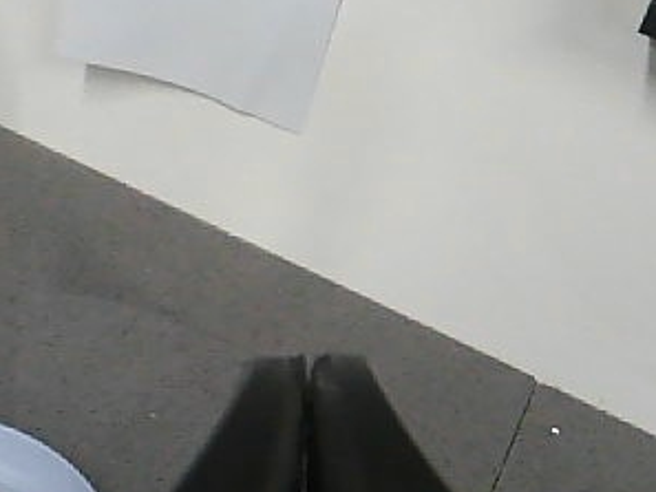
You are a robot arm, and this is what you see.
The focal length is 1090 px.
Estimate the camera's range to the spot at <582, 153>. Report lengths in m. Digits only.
0.744
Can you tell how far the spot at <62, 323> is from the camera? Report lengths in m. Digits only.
0.768
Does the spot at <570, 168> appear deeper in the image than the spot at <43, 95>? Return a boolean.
False
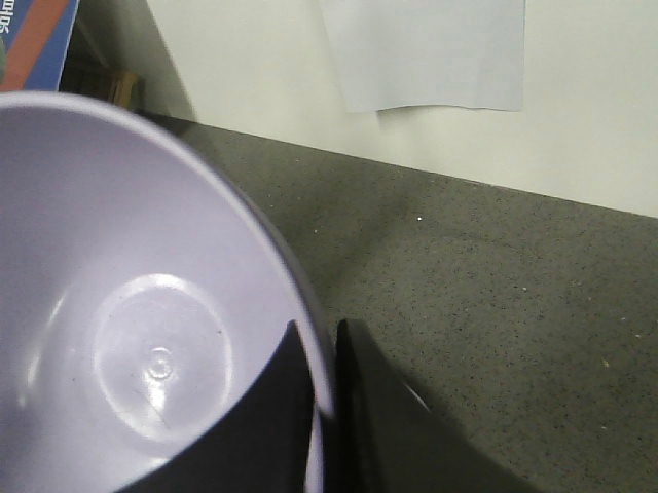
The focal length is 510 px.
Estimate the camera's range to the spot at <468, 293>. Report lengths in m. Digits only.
0.537
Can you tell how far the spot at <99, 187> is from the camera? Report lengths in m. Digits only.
0.132
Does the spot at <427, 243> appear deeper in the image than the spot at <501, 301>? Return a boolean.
True
